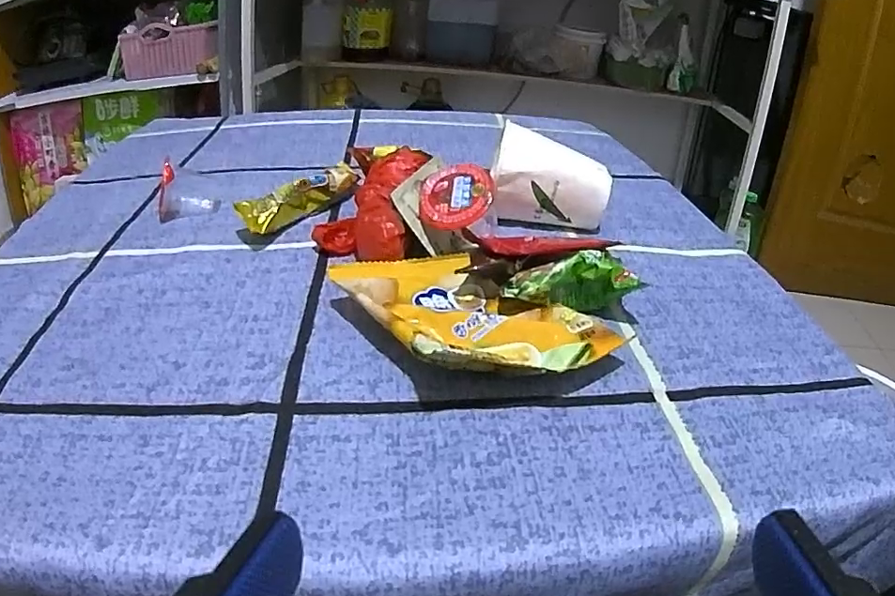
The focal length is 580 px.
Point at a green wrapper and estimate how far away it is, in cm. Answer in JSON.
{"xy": [576, 280], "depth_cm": 30.0}
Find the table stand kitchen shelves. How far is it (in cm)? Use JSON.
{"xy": [496, 73], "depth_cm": 117.7}
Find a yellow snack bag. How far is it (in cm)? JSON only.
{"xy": [477, 327], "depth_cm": 26.9}
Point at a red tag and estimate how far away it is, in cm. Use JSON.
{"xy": [168, 175], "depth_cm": 34.0}
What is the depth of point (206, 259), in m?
0.318
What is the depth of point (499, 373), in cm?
26.0
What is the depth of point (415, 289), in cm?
29.3
